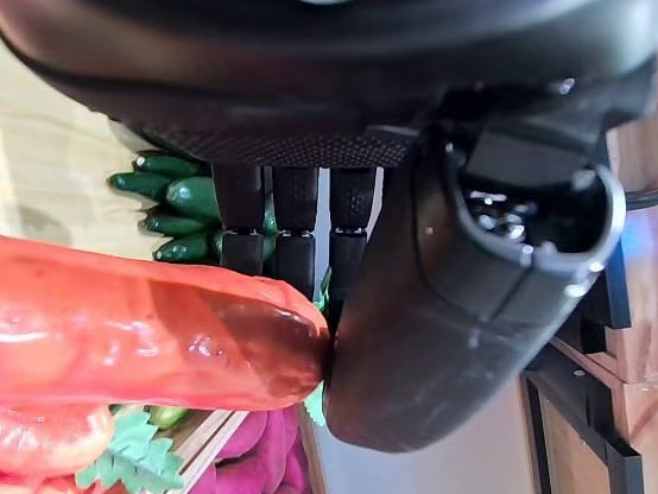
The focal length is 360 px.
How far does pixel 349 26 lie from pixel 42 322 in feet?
0.244

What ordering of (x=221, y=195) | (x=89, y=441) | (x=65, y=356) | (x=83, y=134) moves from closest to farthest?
(x=65, y=356), (x=221, y=195), (x=89, y=441), (x=83, y=134)

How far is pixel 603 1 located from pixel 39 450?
0.783 feet

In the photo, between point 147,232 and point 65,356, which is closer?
point 65,356

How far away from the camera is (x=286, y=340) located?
0.265 ft

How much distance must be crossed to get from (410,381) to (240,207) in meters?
0.085

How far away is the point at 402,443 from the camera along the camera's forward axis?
3.35 inches

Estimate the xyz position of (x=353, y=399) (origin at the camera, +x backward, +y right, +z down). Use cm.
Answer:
(-8.0, 0.5, 3.5)

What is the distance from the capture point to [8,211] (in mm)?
240

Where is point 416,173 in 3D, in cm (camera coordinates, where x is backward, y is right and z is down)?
(-5.7, 1.4, -1.1)

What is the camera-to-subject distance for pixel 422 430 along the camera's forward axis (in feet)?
0.262

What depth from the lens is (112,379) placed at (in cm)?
7.4

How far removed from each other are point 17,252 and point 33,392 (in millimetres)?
28

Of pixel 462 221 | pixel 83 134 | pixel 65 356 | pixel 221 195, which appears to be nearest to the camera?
pixel 462 221

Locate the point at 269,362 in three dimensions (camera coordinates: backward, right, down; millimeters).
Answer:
(-79, -13, 26)

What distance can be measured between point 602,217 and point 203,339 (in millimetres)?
74

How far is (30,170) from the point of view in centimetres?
26.4

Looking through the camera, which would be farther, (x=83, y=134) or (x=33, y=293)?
(x=83, y=134)

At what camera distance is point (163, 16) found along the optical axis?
0.043 m

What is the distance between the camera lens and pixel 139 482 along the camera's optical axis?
8.63 inches

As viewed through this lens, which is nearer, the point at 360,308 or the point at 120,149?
the point at 360,308

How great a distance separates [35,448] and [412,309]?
198 mm

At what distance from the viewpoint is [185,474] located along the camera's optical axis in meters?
0.266
